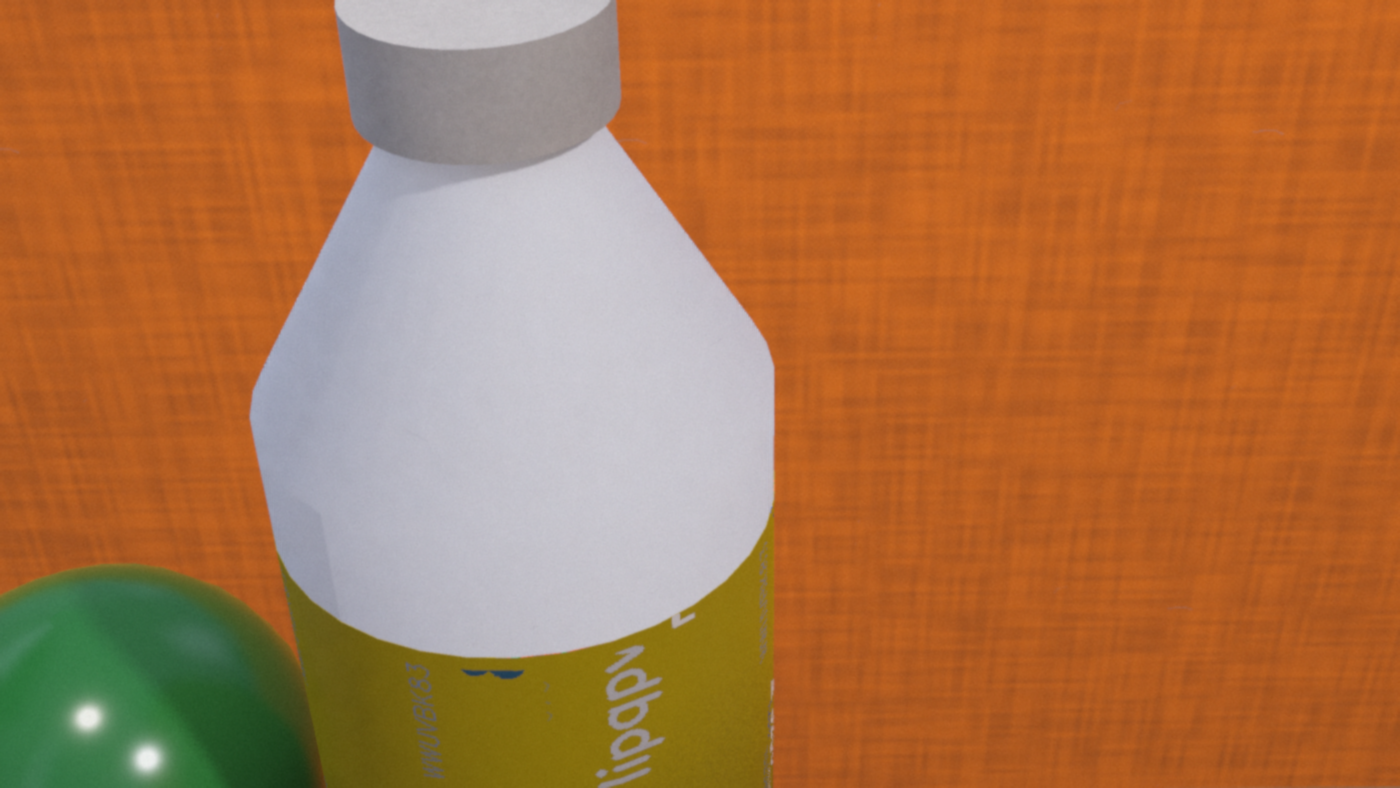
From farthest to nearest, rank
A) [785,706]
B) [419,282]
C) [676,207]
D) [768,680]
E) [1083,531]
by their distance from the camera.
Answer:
[785,706] > [1083,531] > [676,207] > [768,680] > [419,282]

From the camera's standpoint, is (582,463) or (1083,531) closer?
(582,463)

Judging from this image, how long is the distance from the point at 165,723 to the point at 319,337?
0.080m

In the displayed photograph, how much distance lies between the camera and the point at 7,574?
0.655 meters

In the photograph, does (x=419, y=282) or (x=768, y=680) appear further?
(x=768, y=680)

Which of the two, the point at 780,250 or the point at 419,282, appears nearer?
the point at 419,282

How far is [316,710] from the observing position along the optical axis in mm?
225

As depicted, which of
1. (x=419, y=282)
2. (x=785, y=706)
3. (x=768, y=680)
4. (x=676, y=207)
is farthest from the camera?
(x=785, y=706)

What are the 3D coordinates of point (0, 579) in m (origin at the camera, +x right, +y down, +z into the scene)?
(-0.264, 0.070, 0.656)

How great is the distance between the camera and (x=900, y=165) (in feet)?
1.810

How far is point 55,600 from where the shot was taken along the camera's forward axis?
25.8cm

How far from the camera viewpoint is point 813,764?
70.9 centimetres

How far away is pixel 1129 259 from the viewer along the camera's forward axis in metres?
0.571

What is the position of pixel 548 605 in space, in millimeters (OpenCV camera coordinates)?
(-17, 24, 195)

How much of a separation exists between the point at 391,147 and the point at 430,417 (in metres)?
0.029

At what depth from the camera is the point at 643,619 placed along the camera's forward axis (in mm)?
201

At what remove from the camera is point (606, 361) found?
0.191m

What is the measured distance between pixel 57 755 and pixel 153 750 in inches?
0.50

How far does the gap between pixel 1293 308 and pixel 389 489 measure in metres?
0.456

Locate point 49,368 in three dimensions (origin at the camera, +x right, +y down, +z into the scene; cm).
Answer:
(-22.5, -0.9, 60.0)

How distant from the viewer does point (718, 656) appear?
0.214 meters

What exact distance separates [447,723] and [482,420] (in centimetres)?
4.1

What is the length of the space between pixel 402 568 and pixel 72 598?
8.9 cm
